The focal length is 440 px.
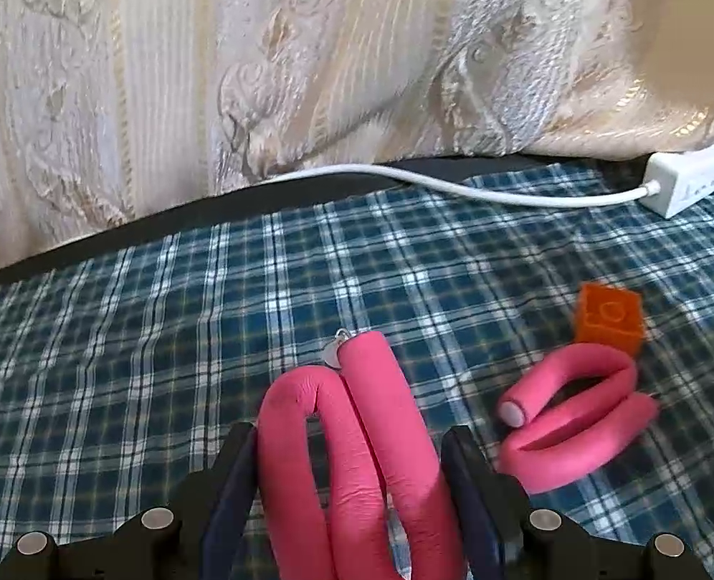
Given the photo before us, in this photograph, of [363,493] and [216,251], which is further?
[216,251]

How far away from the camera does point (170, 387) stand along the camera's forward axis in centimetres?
20.0

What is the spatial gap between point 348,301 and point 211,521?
0.170m

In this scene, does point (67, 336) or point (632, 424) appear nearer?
point (632, 424)

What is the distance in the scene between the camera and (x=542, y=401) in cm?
15.5

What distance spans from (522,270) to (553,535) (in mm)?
196

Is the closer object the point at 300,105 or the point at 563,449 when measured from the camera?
the point at 563,449

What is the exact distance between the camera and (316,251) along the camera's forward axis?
27.4 centimetres

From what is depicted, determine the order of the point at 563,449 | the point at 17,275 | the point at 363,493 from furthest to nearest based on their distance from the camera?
the point at 17,275 > the point at 563,449 > the point at 363,493

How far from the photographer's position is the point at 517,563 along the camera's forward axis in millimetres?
62

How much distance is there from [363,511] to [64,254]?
34.2cm

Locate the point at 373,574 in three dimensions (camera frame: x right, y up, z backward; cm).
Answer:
(0.4, -6.1, -8.1)

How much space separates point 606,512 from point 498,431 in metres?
0.058

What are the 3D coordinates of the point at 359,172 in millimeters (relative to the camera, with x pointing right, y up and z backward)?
(2, 92, -338)

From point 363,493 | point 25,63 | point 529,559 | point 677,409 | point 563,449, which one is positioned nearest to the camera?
point 529,559

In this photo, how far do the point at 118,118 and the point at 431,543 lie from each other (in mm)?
326

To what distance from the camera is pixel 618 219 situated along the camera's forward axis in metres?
0.277

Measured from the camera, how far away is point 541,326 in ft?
0.687

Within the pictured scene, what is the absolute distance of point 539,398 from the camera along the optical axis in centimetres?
15.5

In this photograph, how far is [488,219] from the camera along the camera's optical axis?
28.6 centimetres

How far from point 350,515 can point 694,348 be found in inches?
8.16

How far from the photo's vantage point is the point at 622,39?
0.962ft

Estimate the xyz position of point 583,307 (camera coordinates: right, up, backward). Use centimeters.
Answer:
(10.7, -0.7, -18.9)
